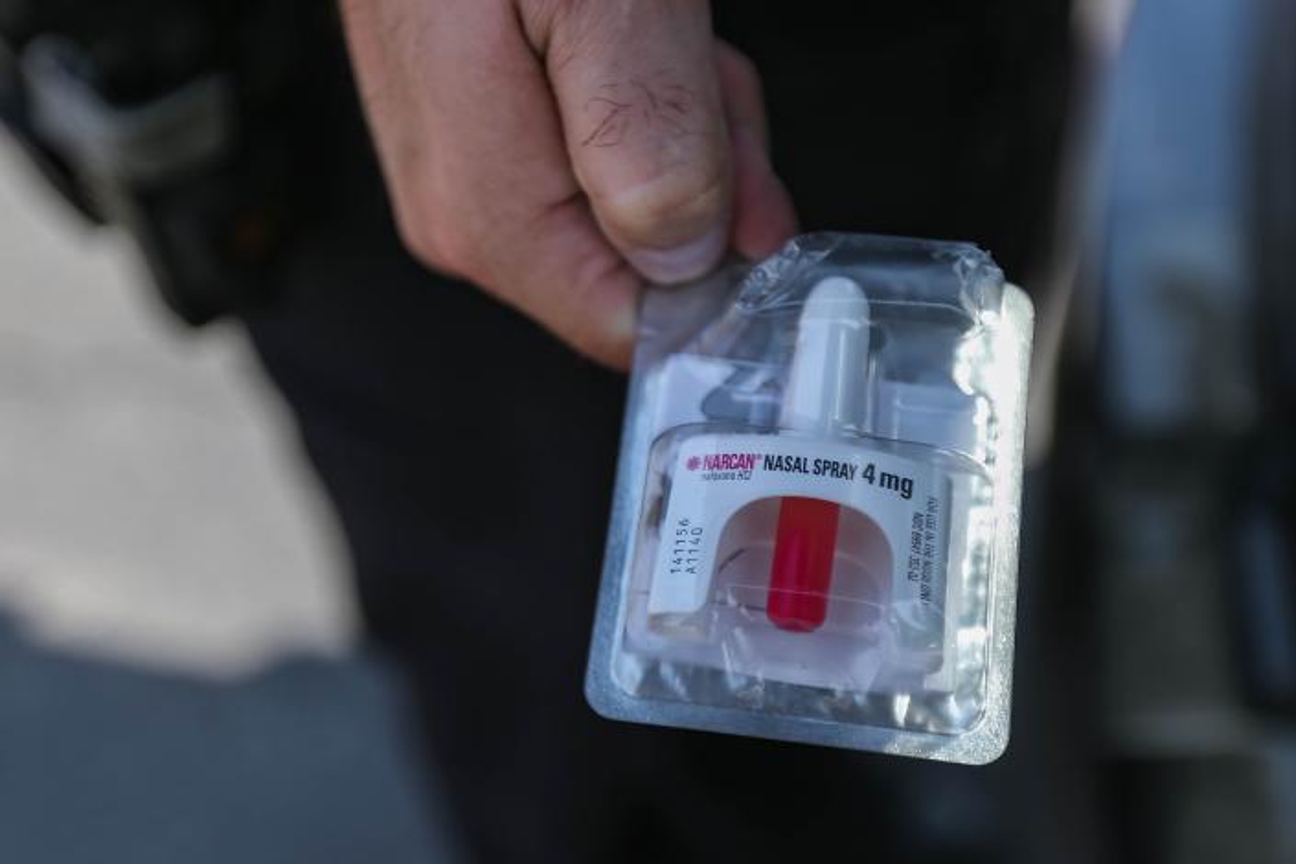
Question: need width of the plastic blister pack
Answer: ~6.9 cm.

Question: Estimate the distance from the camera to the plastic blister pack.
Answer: ~37.1 cm.

